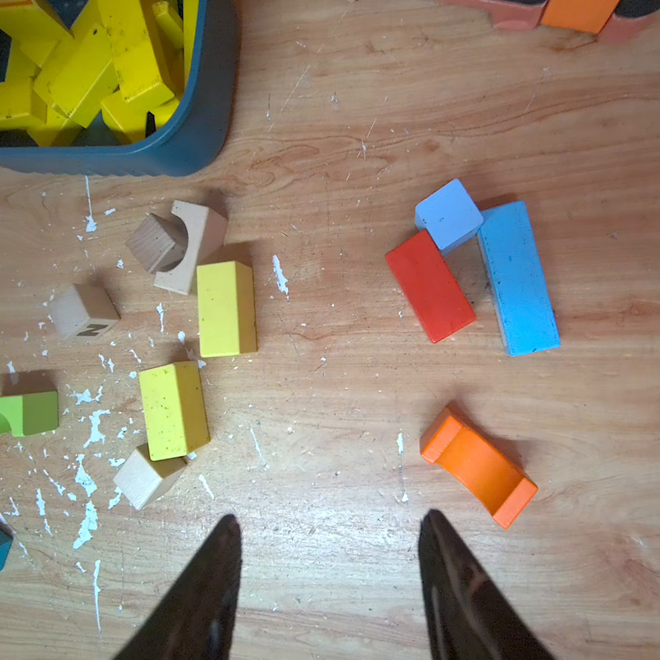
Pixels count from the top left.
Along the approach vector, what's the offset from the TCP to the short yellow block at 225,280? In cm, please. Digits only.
17.3
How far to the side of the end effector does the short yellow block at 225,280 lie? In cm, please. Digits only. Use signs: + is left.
7.6
